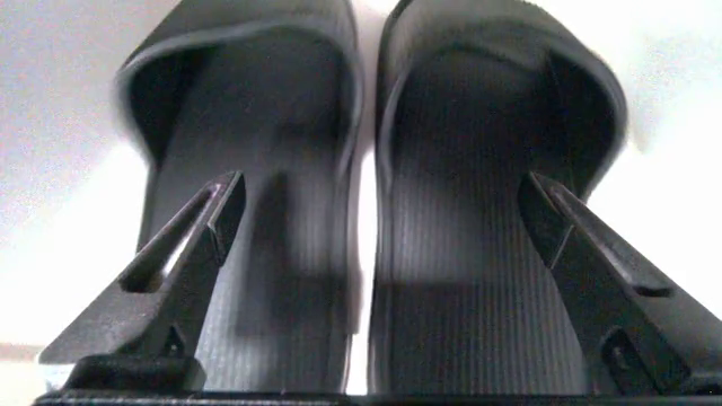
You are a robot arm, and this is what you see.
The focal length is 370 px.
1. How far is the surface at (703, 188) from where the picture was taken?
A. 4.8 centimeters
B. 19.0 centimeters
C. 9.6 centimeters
B.
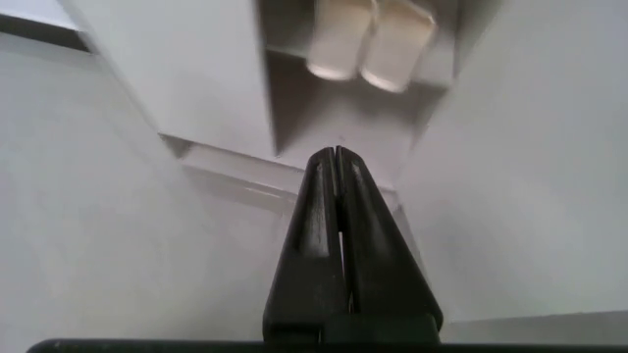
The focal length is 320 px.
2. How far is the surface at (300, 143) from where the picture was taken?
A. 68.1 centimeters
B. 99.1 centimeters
A.
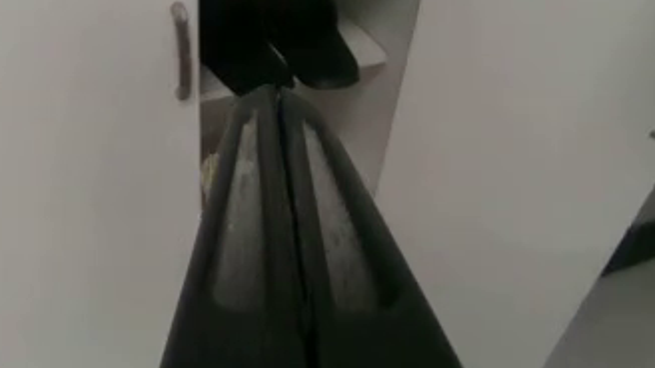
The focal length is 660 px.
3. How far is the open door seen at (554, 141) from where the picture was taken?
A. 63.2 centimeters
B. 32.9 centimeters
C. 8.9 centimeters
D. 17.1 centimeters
A.
